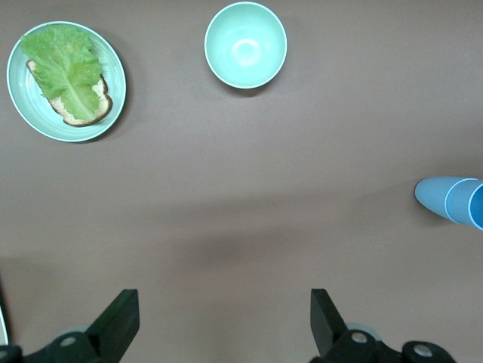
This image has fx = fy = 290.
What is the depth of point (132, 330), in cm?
14.3
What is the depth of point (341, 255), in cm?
58.7
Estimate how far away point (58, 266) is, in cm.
57.2
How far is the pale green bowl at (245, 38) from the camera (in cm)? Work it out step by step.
True span: about 13.5 cm
Opposite edges: (204, 44), (286, 44)
Span in pixels = 286 - 204 = 82 px
Distance from the camera = focal length * true span / span in pixels = 290 * 13.5 / 82 = 47.7 cm
